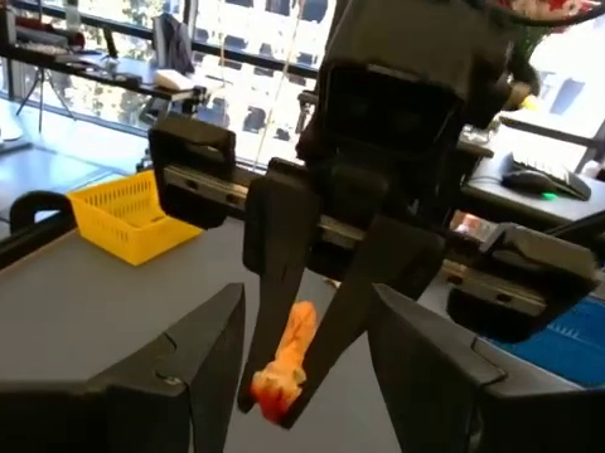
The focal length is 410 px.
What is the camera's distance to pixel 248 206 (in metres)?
0.16

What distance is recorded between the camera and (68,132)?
118.90 inches

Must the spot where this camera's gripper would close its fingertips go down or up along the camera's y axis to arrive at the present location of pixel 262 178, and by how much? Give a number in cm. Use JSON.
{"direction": "up", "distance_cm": 3.9}

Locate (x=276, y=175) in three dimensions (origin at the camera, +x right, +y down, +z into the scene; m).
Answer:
(-0.011, -0.021, 0.166)

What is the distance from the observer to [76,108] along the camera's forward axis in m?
3.06

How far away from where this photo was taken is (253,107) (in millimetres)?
3072

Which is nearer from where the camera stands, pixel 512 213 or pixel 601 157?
pixel 512 213

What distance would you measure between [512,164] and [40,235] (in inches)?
40.11

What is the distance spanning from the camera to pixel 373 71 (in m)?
0.13

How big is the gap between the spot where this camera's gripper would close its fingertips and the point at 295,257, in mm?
44

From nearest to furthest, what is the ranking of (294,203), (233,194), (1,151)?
1. (294,203)
2. (233,194)
3. (1,151)

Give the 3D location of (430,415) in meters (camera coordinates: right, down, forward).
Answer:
(0.022, 0.034, 0.073)

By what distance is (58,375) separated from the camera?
0.29 meters

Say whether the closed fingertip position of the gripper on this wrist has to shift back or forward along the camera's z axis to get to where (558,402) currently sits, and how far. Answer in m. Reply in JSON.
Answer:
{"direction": "back", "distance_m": 0.064}

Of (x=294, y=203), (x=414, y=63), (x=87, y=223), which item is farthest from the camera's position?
(x=87, y=223)

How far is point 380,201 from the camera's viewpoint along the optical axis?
163 mm

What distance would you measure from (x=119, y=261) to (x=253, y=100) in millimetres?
2795

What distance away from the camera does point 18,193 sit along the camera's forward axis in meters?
2.09

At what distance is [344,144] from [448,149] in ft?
0.13

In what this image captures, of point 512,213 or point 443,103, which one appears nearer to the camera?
point 443,103

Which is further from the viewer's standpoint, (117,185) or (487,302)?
(117,185)

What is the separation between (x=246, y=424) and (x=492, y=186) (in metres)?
0.78

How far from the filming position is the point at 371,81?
0.14 meters

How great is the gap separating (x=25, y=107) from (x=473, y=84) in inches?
152.03

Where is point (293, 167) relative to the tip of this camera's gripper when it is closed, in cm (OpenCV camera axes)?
(-0.6, -4.4, 5.9)

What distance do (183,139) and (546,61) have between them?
342.7 centimetres

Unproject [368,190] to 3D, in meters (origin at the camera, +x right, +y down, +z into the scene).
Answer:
(0.025, -0.014, 0.163)
